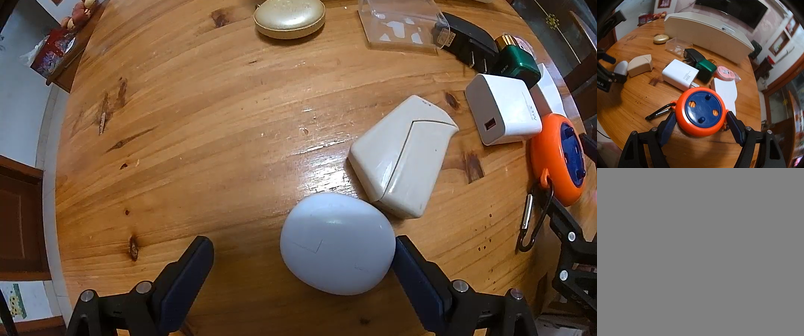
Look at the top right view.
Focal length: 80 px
(1) Distance of the surface at 669,56 from the lens? Reply in plain English.
Solution: Somewhere near 7.0 inches.
(2) Tell me the distance from the viewpoint to the pink roll near 725,73. Reply in plain English.
Solution: It's 7.0 inches away.
(3) Which has the larger depth value, the carabiner near 657,113 or the long white bin near 707,35? Reply in plain English.
Solution: The long white bin, it's more distant.
(4) Let me check the distance from the black plug near 693,55 to the pink roll near 725,73. Reply in plain English.
Solution: Around 3.3 inches.
(5) Checking: how far is the white charger near 680,74 from the long white bin near 707,35? Reply in plain English.
Solution: That's roughly 6.1 inches.
(6) depth from camera for the black plug near 693,55
Reply in plain English.
Solution: I'd estimate 6.5 inches.
(7) How far apart, point to point, are the white card near 725,90 and the green box near 705,70? Reply in plain English.
Solution: 2.1 inches
(8) How far is the white card near 725,90 from where the picture was taken? Reply in plain English.
Solution: It's roughly 5.8 inches from the lens.
